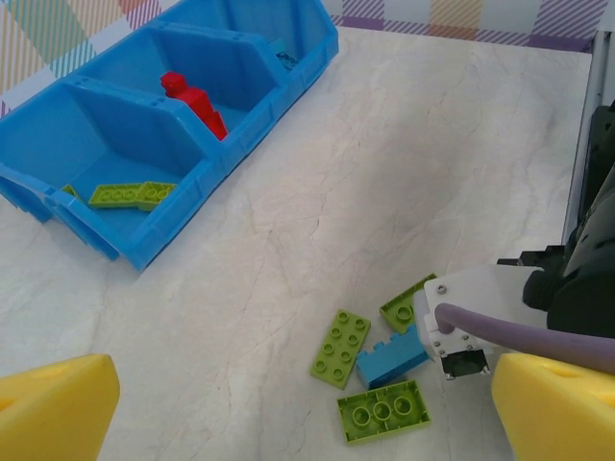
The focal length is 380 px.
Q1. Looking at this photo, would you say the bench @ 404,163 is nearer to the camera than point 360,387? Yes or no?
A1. No.

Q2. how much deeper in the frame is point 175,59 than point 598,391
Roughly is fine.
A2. 49 centimetres.

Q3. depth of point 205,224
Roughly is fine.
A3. 44 centimetres.

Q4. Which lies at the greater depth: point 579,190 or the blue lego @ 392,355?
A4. Point 579,190.

